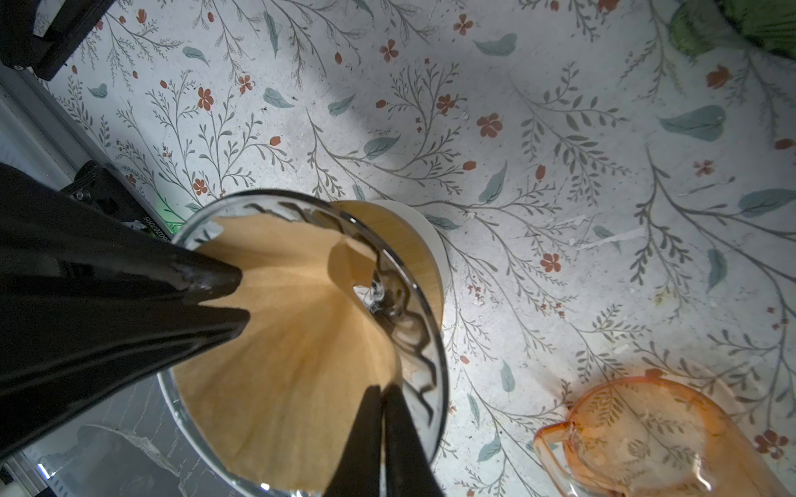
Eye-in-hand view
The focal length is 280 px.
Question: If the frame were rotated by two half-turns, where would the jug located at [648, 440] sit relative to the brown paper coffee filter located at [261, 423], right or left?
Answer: right

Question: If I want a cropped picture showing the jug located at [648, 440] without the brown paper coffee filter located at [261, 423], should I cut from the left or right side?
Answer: left

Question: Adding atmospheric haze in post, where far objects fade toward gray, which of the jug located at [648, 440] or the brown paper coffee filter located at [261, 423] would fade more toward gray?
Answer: the jug

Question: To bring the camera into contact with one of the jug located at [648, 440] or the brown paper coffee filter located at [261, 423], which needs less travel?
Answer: the brown paper coffee filter

